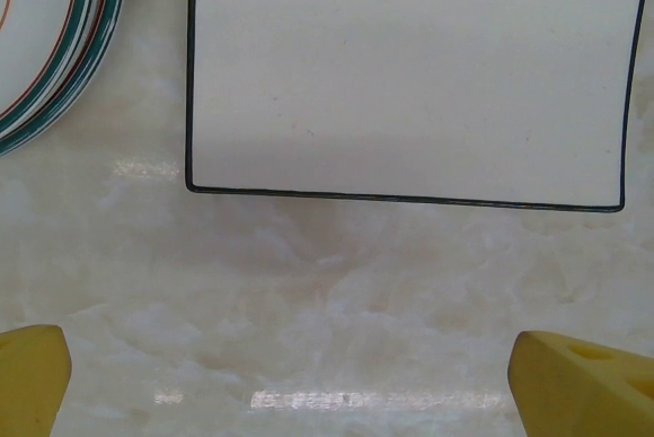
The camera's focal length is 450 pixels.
Judging by the picture, is the gripper right of the round plate near (20, 18) or left of it?
right

In image coordinates, is the round plate near (20, 18) located right or left of the square cream plate near (417, 58)?
left

In which vertical direction, as seen in the image, should the gripper move to get closer to the square cream plate near (417, 58)?
up

If the gripper has to get closer to the round plate near (20, 18), which way should it move vertically in the image, down or up?
up

